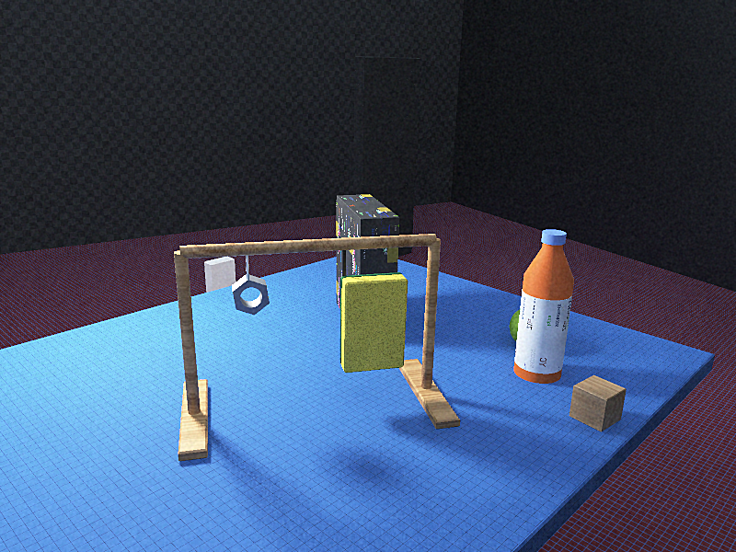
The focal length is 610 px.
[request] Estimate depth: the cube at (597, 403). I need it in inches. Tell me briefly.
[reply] 28.3 inches, roughly.
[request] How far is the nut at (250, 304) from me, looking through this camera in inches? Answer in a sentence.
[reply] It's 27.9 inches away.
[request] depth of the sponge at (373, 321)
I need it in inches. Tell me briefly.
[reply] 28.2 inches from the camera.
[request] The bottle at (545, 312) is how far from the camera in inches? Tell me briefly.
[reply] Somewhere near 31.4 inches.
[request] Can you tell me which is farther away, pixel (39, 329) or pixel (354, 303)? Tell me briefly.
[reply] Pixel (39, 329), I'd say.
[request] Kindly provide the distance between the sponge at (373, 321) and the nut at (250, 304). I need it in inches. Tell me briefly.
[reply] Estimated: 5.6 inches.
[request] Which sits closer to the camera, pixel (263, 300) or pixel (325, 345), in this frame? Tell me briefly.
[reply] Should be pixel (263, 300).
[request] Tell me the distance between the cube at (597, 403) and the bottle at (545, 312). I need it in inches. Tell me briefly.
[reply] Close to 5.3 inches.
